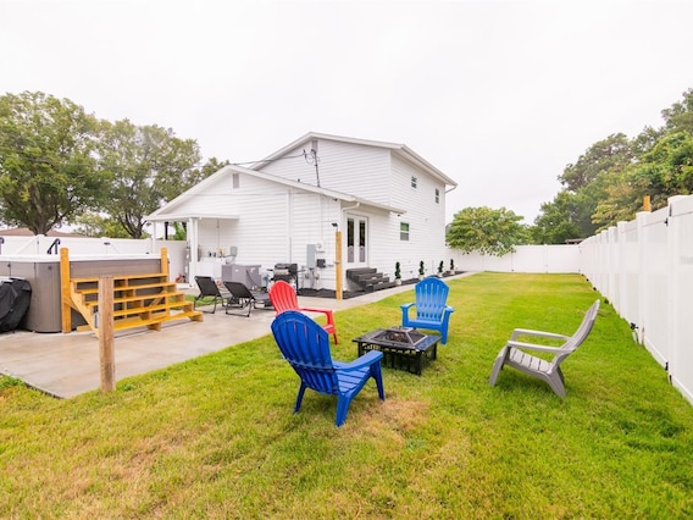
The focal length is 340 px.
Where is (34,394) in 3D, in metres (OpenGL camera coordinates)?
(-3.40, -1.47, -3.60)

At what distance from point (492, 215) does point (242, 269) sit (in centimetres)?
1930

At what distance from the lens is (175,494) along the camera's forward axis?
86.7 inches

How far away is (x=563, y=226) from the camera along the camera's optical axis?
31808 millimetres

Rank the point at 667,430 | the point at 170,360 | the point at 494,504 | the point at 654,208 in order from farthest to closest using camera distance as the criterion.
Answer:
the point at 654,208 > the point at 170,360 > the point at 667,430 > the point at 494,504

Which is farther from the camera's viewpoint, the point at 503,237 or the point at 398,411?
the point at 503,237

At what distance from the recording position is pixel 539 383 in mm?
4136

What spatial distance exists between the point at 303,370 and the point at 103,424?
1.88 meters

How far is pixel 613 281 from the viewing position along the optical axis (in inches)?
339

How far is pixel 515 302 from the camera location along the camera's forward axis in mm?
10178

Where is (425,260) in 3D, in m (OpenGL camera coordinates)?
(4.30, -0.03, -19.13)

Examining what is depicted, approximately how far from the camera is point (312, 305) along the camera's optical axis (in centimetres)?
964

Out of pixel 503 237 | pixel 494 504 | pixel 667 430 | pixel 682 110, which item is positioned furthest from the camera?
pixel 682 110

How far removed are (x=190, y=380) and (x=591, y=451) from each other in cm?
400

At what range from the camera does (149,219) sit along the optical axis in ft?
47.6

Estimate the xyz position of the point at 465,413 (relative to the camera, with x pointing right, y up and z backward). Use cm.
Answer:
(114, -148, -336)

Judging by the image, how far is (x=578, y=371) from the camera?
4.50 m

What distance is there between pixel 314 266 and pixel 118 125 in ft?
70.2

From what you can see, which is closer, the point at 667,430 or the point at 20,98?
the point at 667,430

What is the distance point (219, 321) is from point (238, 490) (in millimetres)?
5665

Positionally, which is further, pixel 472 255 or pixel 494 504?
pixel 472 255

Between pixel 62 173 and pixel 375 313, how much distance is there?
21.2m

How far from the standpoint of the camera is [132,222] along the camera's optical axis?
88.2 feet
